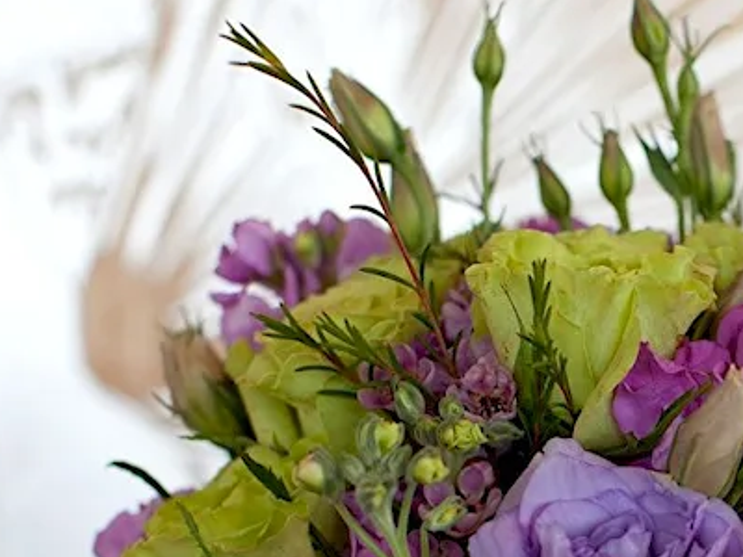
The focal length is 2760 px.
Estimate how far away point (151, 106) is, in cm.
90.2
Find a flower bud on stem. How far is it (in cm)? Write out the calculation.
Location: (489, 84)
Edge pixels: (485, 223), (489, 10)
Apparent size = sqrt((489 - 485)^2 + (223 - 10)^2) = 213 px
Real size ≈ 5.2 cm
Depth = focal length * real size / apparent size = 2760 * 5.2 / 213 = 67.4 cm
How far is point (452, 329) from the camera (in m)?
0.62
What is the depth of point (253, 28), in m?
0.92
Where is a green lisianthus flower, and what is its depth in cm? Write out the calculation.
Location: (589, 305)
Edge pixels: (470, 292), (706, 309)
Apparent size = sqrt((706 - 470)^2 + (309 - 292)^2) = 237 px
Real size ≈ 5.1 cm
Depth = focal length * real size / apparent size = 2760 * 5.1 / 237 = 59.4 cm
